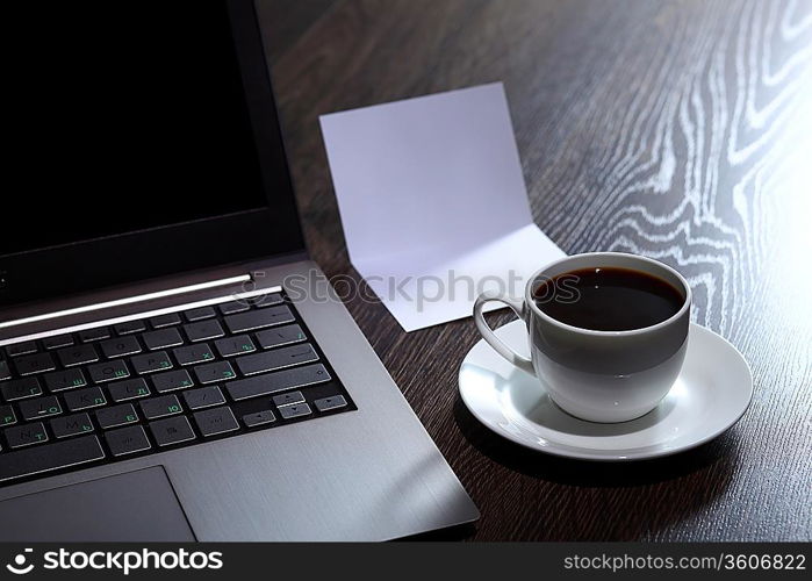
The depth of the keyboard key @ (277, 381) is 77.9 cm.
The picture puts the white coffee cup @ (597, 354) at a depth of 71.9 cm.
The depth at the white saucer @ (634, 439) is 73.3 cm.
Looking through the camera, pixel (476, 372) is about 78.4 cm away.
Checking pixel (584, 117) against pixel (802, 431), the farther from the camera turns out to be pixel (584, 117).
The white coffee cup @ (597, 354) and the keyboard key @ (277, 381) are 16.2 cm apart.
